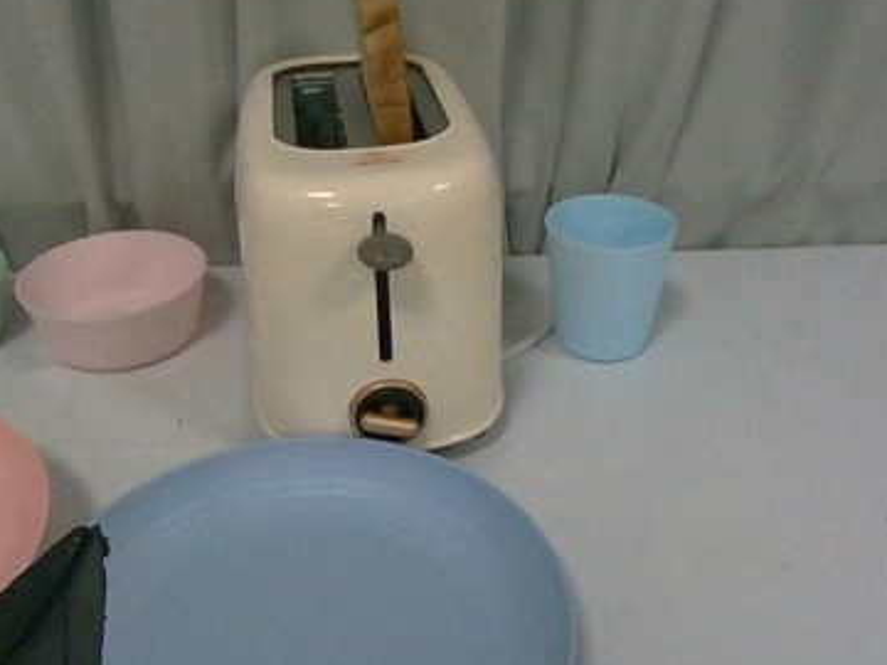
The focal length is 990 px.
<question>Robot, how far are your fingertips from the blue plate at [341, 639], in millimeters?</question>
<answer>333mm</answer>
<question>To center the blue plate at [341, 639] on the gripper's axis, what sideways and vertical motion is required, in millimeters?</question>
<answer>28mm left and 255mm down</answer>
